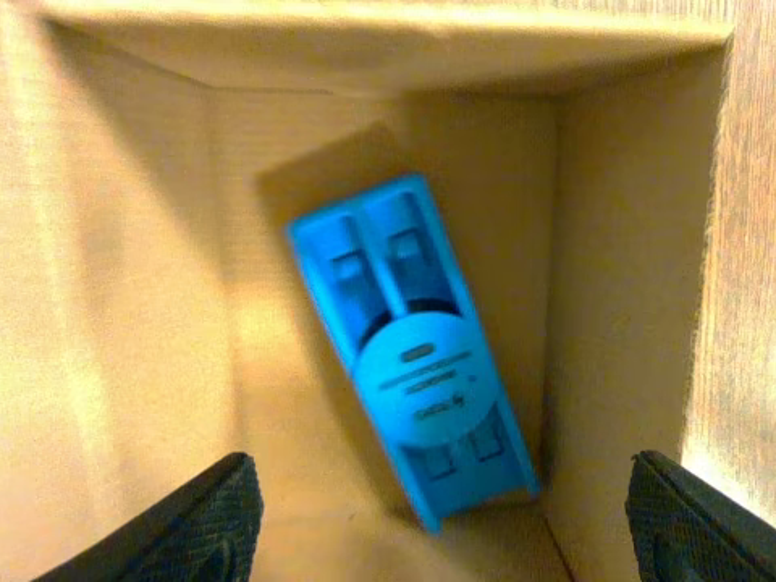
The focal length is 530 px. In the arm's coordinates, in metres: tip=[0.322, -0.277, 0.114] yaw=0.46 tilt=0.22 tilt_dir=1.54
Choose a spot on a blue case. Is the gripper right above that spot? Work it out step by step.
Blue case: pixel (379, 267)
Where the gripper would land: (419, 316)
Error right in the picture ≈ -0.013 m
Error up in the picture ≈ 0.018 m
Picture right, in the arm's axes = (cos(yaw), sin(yaw)) = (cos(0.46), sin(0.46)) = (0.896, 0.444)
Picture up, in the arm's axes = (-sin(yaw), cos(yaw)) = (-0.444, 0.896)
Move = error right · picture right + error up · picture up = -0.013 · (0.896, 0.444) + 0.018 · (-0.444, 0.896) = (-0.020, 0.010) m
Goal = tip + move = (0.322, -0.277) + (-0.020, 0.010) = (0.302, -0.267) m
Length of the move = √((-0.020)² + 0.010²) = 0.022 m
Lined up (within 0.02 m)? 0.022 ≥ 0.02, so no
